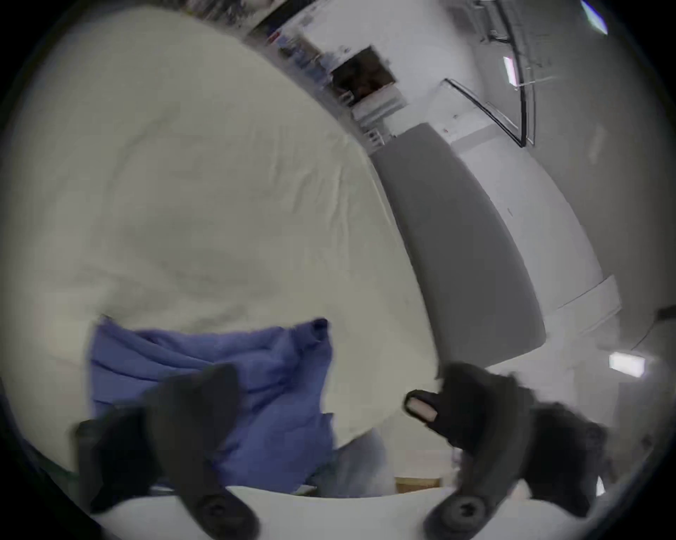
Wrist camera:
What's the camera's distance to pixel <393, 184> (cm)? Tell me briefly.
Seen from the camera, pixel <393, 184> lies at a depth of 109.2 cm.
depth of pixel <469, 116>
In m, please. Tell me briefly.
Measured from the camera, pixel <469, 116> is 5.218 m away.
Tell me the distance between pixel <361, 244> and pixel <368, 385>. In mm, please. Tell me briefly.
A straight line from pixel <361, 244> to pixel <368, 385> would be 393 mm long.
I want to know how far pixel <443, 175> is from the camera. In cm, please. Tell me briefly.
The estimated depth of pixel <443, 175> from the camera is 89.6 cm.
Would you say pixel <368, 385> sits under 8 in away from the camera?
No.
